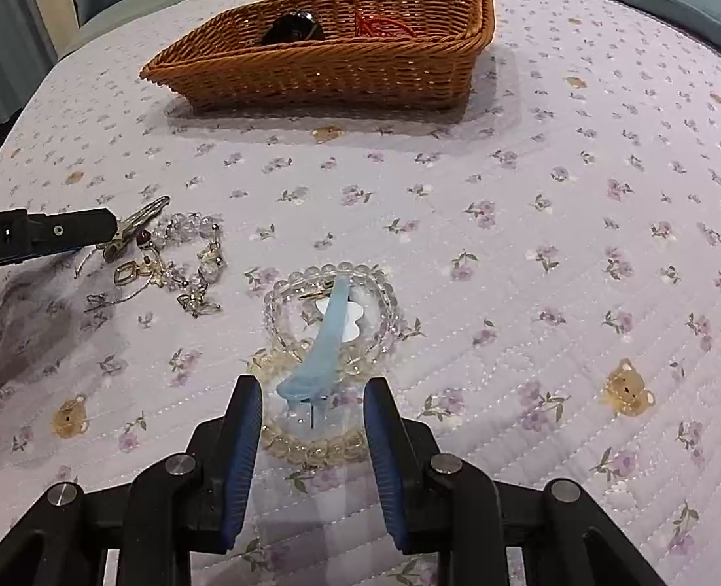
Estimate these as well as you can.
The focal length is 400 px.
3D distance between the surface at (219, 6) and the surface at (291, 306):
30.6 inches.
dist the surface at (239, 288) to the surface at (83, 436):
4.0 inches.
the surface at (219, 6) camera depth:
24.6 inches.
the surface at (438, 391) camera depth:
5.5 inches.
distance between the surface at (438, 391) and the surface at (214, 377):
3.4 inches.
